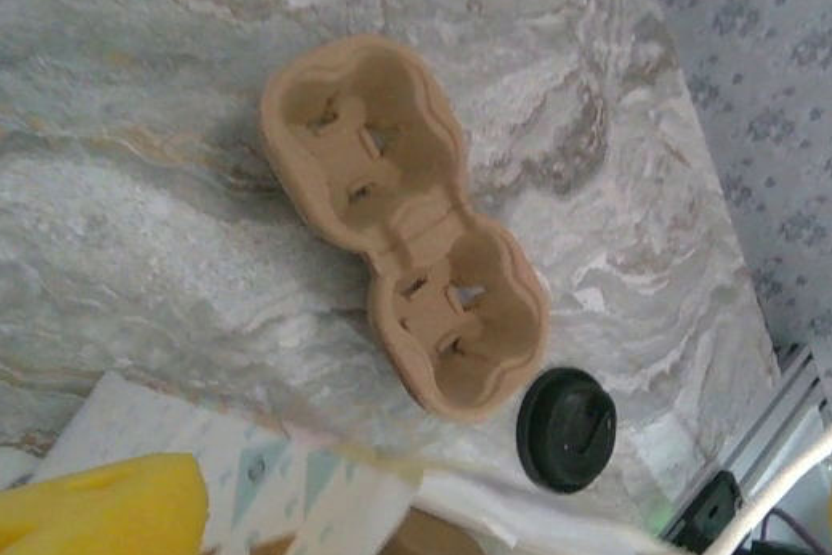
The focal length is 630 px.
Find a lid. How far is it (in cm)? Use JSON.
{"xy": [569, 416], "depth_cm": 44.0}
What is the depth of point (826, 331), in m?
0.696
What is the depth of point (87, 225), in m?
0.287
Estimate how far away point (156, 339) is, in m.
0.299
